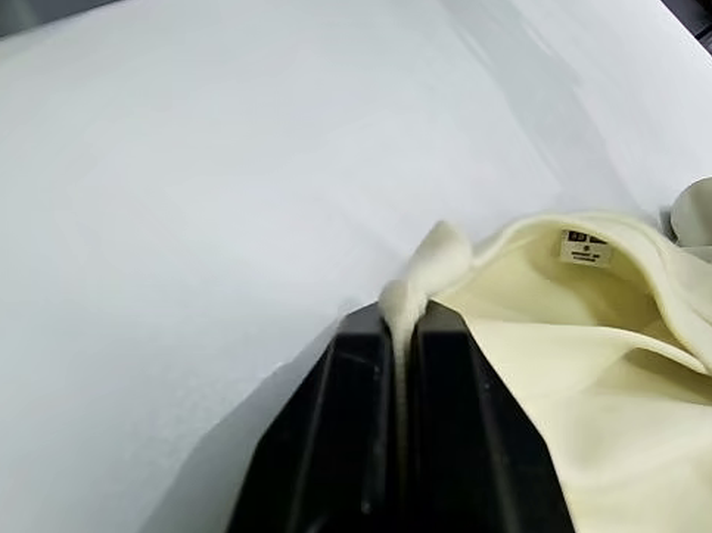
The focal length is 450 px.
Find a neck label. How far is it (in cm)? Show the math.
Position in the image: (580, 248)
Endpoints: (560, 244), (611, 253)
Span in pixels = √((611 - 560)² + (253 - 244)²) = 52 px
True span ≈ 1.5 cm
Depth = focal length · true span / span in pixels = 450 · 1.5 / 52 = 13.0 cm
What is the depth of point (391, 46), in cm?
19.0
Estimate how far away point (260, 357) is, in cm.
10.0
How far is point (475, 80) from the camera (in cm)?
21.6
